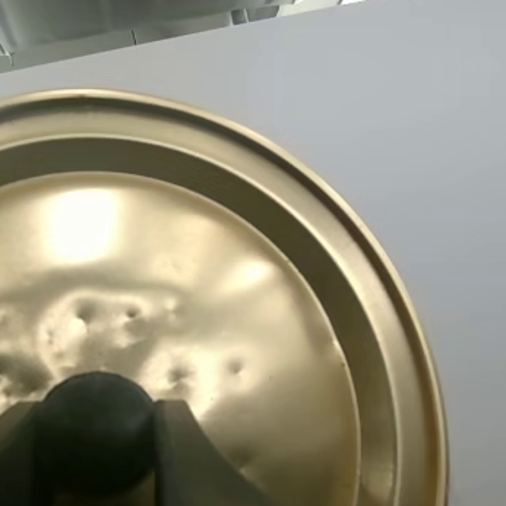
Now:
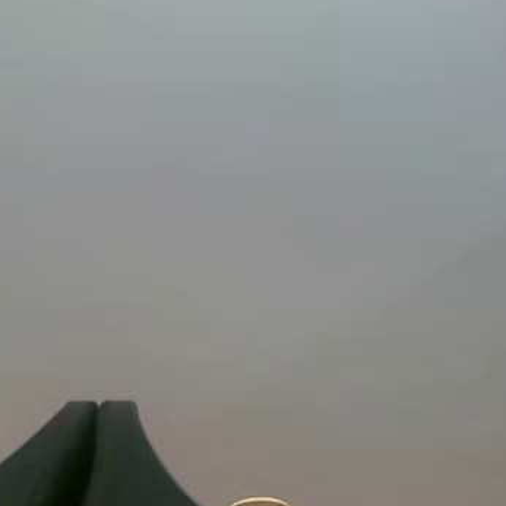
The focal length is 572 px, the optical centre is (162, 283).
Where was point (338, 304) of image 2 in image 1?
out of view
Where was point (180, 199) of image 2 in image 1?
out of view
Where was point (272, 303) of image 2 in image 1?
out of view
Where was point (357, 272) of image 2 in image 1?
out of view
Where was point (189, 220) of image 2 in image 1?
out of view
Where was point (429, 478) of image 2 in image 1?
out of view
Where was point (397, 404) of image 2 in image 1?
out of view
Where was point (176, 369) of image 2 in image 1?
out of view
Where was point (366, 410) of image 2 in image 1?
out of view
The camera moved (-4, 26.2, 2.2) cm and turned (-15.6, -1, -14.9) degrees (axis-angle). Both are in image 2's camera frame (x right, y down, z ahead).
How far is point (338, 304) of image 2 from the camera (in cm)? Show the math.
Same point in image 1: out of view, so can't triangulate
Depth ~ 45.4 cm
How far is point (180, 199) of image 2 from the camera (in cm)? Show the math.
Same point in image 1: out of view, so can't triangulate
Depth ~ 44.1 cm
